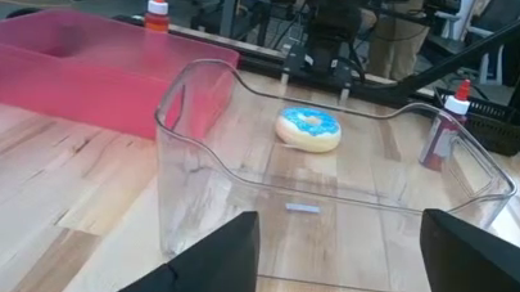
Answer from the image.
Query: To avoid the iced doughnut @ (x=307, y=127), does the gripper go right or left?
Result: Right.
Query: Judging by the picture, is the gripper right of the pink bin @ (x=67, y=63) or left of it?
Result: Right.
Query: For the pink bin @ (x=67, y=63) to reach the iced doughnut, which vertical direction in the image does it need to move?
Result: Down.
